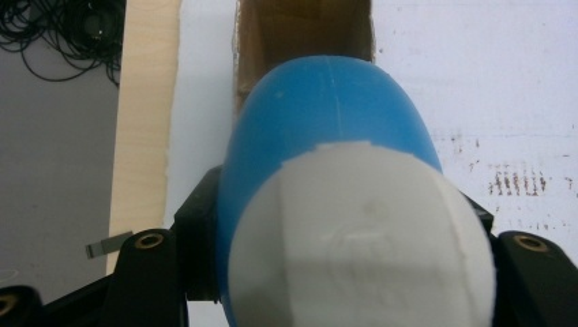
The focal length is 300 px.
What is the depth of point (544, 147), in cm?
37.7
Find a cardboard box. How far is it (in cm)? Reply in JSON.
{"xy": [288, 30], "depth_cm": 31.2}
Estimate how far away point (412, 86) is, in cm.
38.8
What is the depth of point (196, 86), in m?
0.403
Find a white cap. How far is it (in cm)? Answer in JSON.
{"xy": [360, 251], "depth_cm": 5.9}
